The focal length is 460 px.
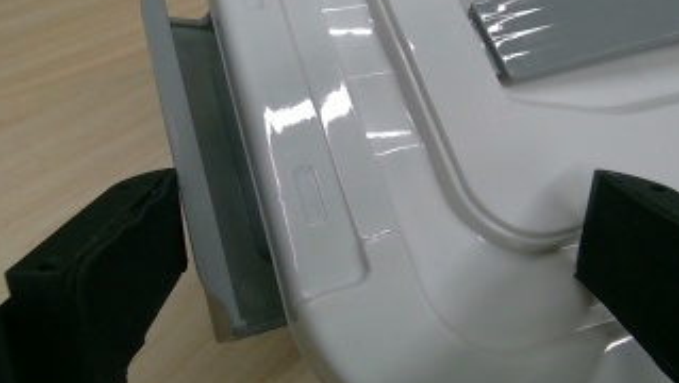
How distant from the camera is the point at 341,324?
0.079 meters

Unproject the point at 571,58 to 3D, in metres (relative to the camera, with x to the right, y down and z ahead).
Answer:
(0.055, -0.031, 0.107)

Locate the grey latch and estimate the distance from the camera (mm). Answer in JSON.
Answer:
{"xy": [209, 192], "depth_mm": 100}

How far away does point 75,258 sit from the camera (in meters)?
0.064

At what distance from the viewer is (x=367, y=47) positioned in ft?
0.333

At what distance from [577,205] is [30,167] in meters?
0.229

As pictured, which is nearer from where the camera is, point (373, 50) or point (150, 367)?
point (373, 50)

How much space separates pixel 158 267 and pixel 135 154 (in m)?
0.162

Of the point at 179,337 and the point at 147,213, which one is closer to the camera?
the point at 147,213

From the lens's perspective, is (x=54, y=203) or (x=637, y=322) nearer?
(x=637, y=322)

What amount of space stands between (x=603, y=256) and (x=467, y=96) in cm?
4.1

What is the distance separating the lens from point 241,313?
9.4 cm

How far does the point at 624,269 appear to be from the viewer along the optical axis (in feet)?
0.260

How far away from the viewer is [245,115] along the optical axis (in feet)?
0.294

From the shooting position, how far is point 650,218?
0.073m

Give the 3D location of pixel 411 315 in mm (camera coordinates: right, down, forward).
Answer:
(13, 22, 83)

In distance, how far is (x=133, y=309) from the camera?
0.074 meters

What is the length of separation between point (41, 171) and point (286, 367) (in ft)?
0.477
